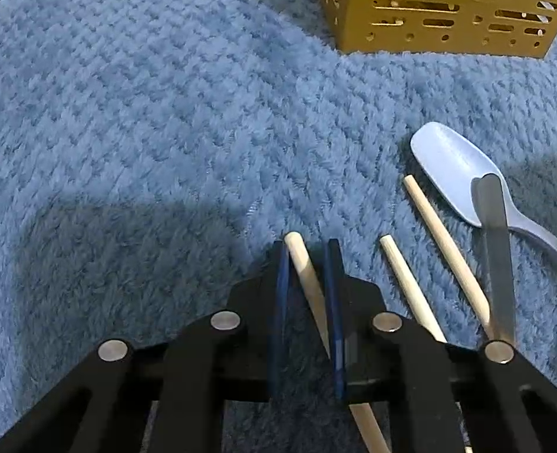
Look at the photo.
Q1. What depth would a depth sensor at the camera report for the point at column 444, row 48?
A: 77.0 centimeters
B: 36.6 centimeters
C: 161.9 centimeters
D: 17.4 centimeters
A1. D

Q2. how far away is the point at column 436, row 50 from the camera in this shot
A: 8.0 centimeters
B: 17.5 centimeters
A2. B

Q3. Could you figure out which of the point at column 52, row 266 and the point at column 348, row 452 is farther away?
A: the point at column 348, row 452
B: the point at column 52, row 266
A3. B

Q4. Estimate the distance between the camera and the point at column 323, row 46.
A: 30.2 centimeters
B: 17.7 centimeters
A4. B

